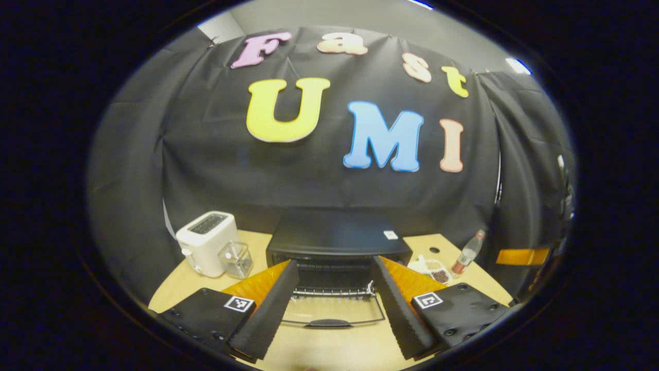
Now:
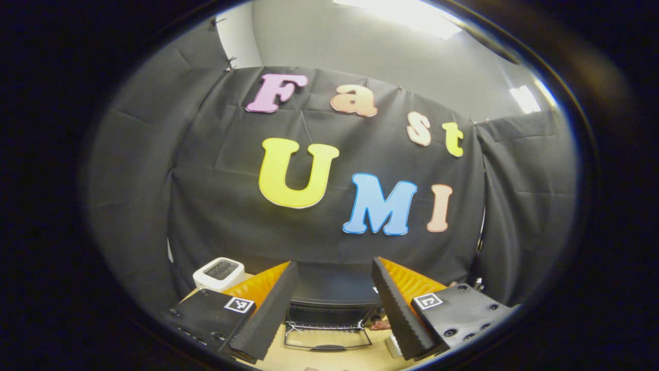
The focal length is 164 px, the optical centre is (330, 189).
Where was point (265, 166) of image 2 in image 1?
[252, 107]
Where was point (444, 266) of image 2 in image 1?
[462, 215]
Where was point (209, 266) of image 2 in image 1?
[196, 222]
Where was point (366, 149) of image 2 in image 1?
[360, 80]
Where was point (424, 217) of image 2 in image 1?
[436, 152]
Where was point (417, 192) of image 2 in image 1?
[424, 124]
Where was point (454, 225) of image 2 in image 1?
[469, 167]
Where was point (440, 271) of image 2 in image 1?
[459, 221]
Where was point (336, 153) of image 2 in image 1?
[327, 84]
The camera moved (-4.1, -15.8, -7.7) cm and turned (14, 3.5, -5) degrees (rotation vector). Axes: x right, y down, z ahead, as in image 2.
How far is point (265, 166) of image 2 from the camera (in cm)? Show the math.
Same point in image 1: (252, 107)
Lens distortion: too large to triangulate
Depth ~ 69.9 cm
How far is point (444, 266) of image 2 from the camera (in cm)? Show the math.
Same point in image 1: (462, 215)
Lens distortion: too large to triangulate
Depth ~ 79.5 cm
